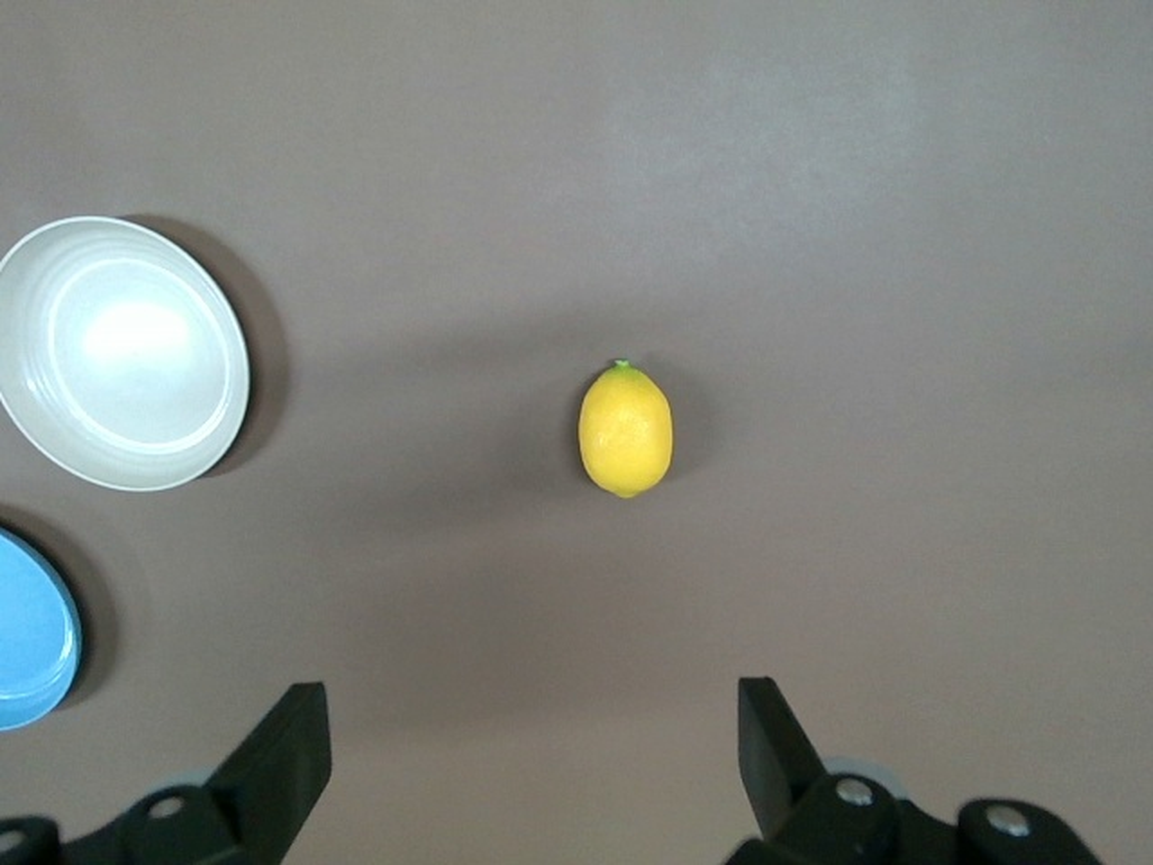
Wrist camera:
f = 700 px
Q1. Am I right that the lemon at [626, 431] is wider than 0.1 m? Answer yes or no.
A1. no

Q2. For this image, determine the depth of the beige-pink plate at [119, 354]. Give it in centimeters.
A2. 51.0 cm

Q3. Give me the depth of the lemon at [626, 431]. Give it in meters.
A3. 0.439 m

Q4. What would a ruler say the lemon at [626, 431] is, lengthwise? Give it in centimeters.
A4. 9.0 cm

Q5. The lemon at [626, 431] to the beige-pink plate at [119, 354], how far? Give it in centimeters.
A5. 38.0 cm

